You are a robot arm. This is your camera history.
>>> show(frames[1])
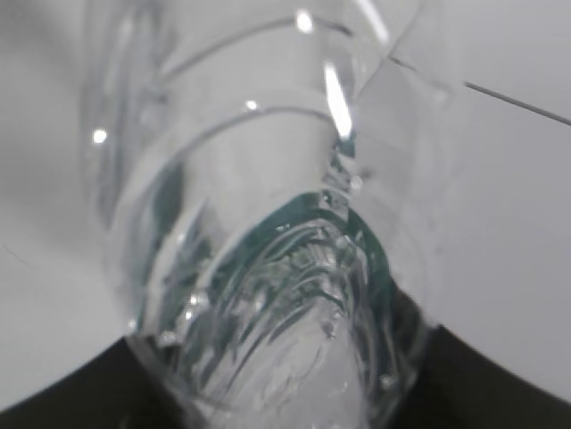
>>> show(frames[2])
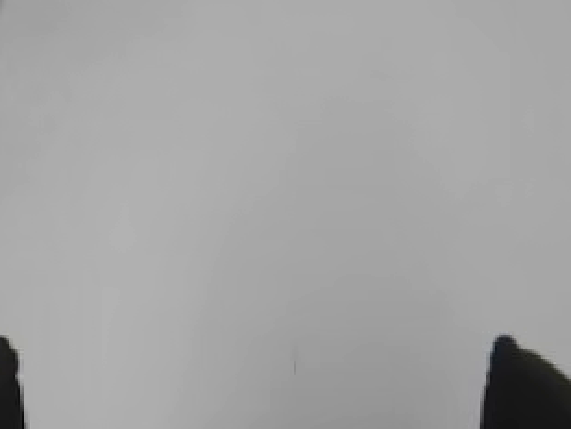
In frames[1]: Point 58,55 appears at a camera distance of 24.2 cm.
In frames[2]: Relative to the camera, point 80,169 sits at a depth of 42.3 cm.
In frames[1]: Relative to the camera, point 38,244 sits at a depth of 28.5 cm.
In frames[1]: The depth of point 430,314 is 36.9 cm.
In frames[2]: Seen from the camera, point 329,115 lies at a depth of 45.3 cm.
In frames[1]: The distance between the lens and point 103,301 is 35.9 cm.
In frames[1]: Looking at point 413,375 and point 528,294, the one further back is point 528,294.
